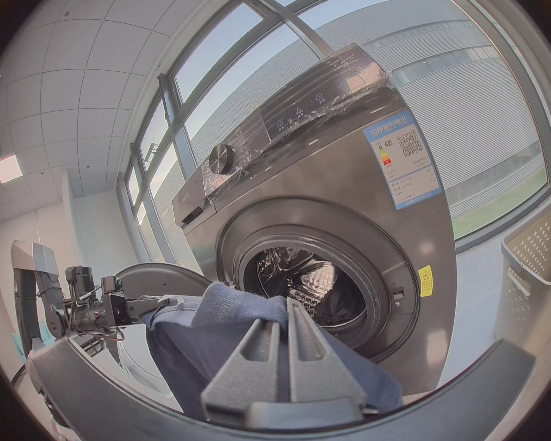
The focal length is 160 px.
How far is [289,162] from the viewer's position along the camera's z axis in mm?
223

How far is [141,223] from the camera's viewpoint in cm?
257.4

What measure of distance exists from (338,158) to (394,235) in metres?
0.129

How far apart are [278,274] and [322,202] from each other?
0.512 m

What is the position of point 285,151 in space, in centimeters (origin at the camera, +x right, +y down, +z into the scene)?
(1.5, -10.1, 22.0)

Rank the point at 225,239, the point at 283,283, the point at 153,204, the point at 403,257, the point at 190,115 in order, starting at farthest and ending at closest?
1. the point at 153,204
2. the point at 190,115
3. the point at 283,283
4. the point at 225,239
5. the point at 403,257

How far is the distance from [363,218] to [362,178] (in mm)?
55

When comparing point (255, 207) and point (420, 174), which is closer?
point (420, 174)

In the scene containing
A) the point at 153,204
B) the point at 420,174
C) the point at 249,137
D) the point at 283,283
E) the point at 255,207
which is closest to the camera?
the point at 420,174

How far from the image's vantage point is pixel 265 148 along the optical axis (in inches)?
9.03

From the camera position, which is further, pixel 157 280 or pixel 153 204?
pixel 153 204

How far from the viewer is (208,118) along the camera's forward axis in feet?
3.989

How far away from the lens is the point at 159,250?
7.490 feet

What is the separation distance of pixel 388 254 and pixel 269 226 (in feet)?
0.665

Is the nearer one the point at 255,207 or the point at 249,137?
the point at 249,137

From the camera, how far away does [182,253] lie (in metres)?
1.922

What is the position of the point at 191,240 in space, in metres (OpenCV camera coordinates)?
(-0.249, 0.060, 0.438)

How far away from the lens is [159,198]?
6.373ft

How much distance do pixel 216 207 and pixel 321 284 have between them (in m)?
0.493

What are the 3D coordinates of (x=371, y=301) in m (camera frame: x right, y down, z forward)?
(0.161, 0.139, 0.222)

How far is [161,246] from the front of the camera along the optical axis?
220.1 centimetres

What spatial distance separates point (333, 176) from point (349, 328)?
14.14 inches

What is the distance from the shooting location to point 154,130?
1.635 m
